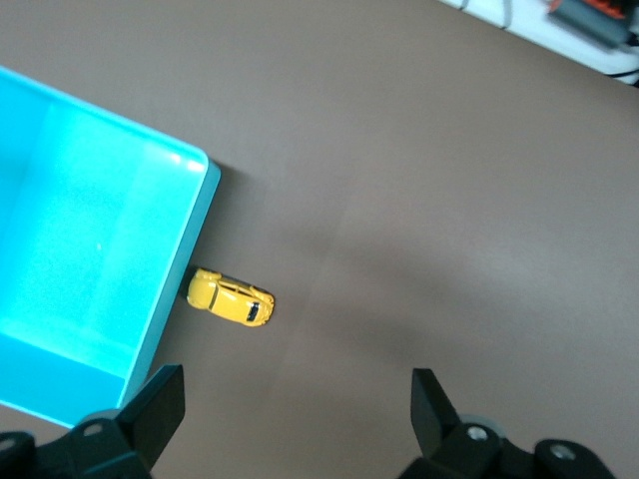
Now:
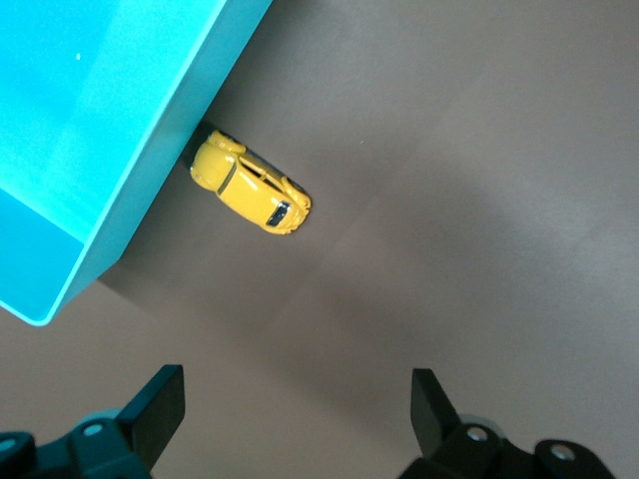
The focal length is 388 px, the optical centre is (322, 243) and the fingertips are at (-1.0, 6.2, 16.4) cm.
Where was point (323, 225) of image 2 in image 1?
[286, 311]
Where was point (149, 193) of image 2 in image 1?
[162, 321]
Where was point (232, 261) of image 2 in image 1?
[229, 356]
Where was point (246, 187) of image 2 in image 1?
[227, 299]
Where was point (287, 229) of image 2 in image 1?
[261, 320]
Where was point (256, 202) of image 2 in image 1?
[236, 307]
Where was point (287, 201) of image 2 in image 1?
[256, 301]
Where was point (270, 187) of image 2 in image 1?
[243, 295]
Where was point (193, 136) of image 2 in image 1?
[184, 276]
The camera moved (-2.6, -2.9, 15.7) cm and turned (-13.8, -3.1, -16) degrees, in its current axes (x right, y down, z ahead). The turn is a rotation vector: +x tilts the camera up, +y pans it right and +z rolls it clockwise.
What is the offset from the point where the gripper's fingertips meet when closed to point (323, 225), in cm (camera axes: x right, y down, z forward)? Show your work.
In image 1: (286, 311)
Lens distortion: small
Corrected for the turn = (286, 311) rotated by (13.8, 3.1, 16) degrees = (303, 208)
Shift in x = 303 - 323 = -20 px
Pixels from centre = 303 - 322 = -19 px
Depth = (focal length * move right - pixels from centre * move ahead) / shift = (388 * (-2.6) - (-19) * 15.7) / (-20) = (-1008.8 - (-298.3)) / (-20) = -710.5 / (-20) = 35.5 cm
Right of the camera = (x - centre x) * depth / focal length = (323 - 322) * 35.5 / 388 = 0.1 cm
Down from the camera = (y - centre y) * depth / focal length = (225 - 243) * 35.5 / 388 = -1.6 cm
Offset = (right, down, depth) - fingertips = (0.1, -1.6, 35.5) - (-1.0, 6.2, 16.4) = (1.1, -7.8, 19.1) cm
Between the fingers? no
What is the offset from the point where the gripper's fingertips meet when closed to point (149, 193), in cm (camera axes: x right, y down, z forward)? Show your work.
In image 1: (162, 321)
Lens distortion: small
Corrected for the turn = (162, 321) rotated by (13.8, 3.1, 16) degrees = (185, 184)
Shift in x = 185 - 149 = 36 px
Pixels from centre = 185 - 322 = -137 px
Depth = (focal length * move right - pixels from centre * move ahead) / shift = (388 * (-2.6) - (-137) * 15.7) / 36 = (-1008.8 - (-2150.9)) / 36 = 1142.1 / 36 = 31.7 cm
Right of the camera ≈ -14.3 cm
Down from the camera ≈ -4.2 cm
Offset = (right, down, depth) - fingertips = (-14.3, -4.2, 31.7) - (-1.0, 6.2, 16.4) = (-13.3, -10.4, 15.3) cm
Between the fingers? no
